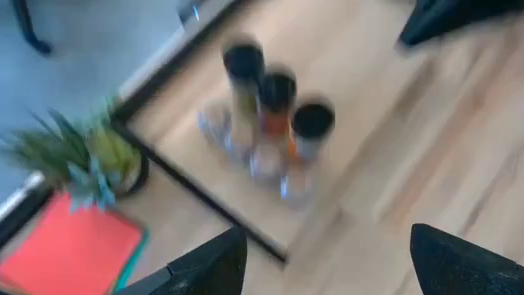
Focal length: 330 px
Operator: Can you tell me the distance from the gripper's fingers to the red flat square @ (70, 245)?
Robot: 16.9 inches
